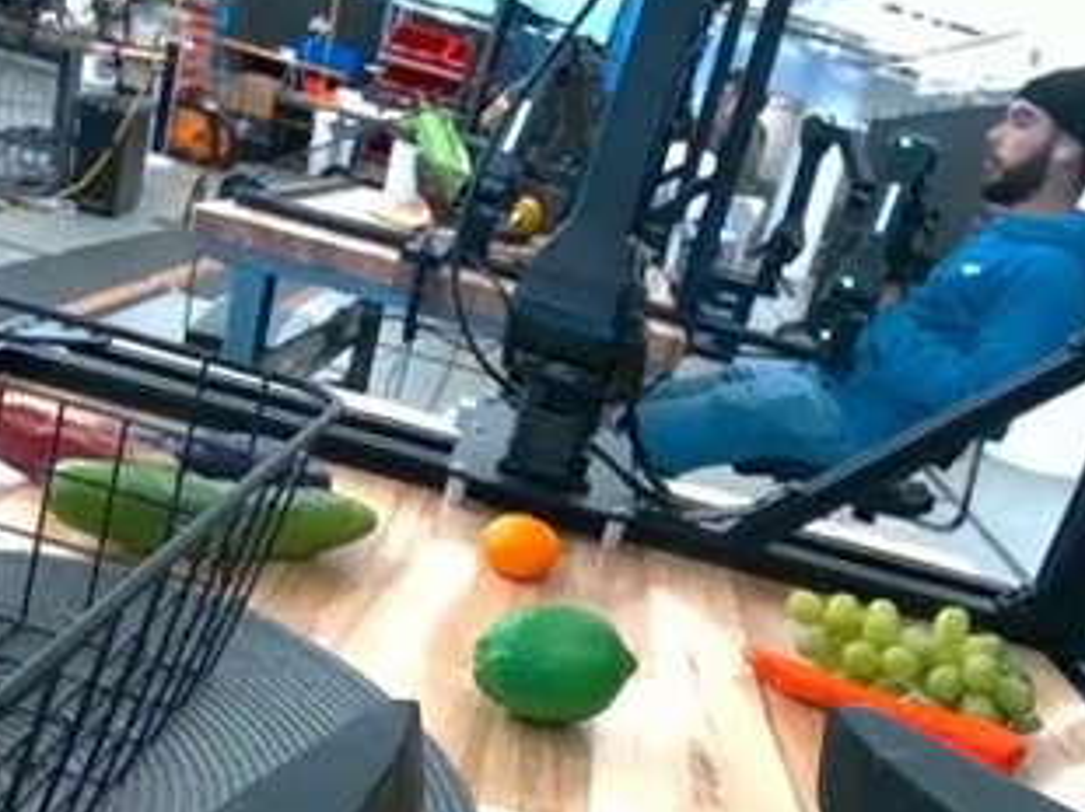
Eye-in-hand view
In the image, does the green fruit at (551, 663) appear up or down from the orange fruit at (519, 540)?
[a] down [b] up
a
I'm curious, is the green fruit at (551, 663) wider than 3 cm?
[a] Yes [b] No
a
